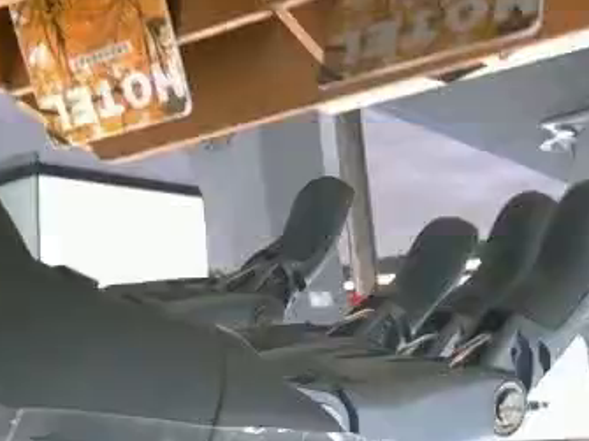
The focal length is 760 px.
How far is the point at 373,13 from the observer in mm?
176

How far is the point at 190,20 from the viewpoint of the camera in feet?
0.710

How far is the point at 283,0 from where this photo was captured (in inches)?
7.68

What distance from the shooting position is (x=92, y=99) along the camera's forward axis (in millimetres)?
235

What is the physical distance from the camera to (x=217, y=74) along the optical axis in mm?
239

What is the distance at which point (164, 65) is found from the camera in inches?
8.68

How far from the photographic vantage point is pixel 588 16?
0.172 metres

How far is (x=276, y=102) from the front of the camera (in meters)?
0.224

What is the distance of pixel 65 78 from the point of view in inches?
9.36
